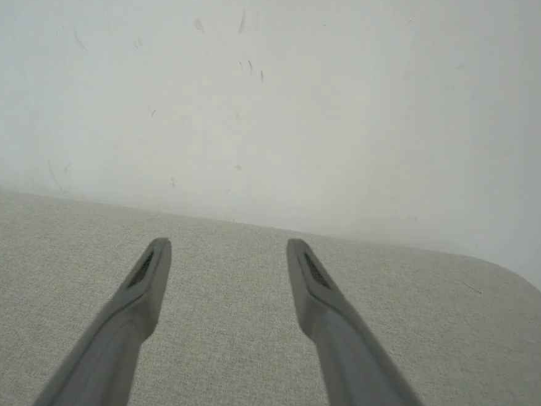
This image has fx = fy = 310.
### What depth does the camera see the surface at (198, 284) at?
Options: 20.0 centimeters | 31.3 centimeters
31.3 centimeters

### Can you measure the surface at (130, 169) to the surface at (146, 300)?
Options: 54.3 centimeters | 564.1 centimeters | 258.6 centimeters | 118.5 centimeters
54.3 centimeters

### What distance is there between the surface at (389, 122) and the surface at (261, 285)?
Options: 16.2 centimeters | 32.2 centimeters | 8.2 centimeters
32.2 centimeters

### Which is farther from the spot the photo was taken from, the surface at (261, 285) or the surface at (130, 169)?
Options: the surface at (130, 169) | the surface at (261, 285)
the surface at (130, 169)

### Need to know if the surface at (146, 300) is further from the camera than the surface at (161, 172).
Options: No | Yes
No

